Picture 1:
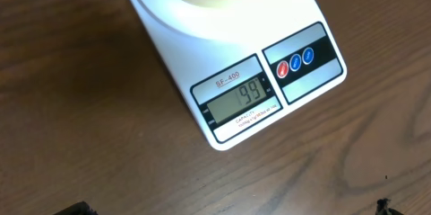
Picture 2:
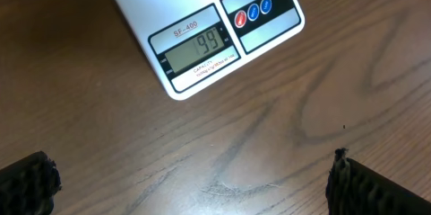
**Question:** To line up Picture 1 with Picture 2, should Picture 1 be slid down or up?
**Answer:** up

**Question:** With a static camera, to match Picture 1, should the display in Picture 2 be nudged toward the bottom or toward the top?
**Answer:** toward the bottom

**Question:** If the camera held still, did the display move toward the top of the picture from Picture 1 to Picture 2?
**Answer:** yes

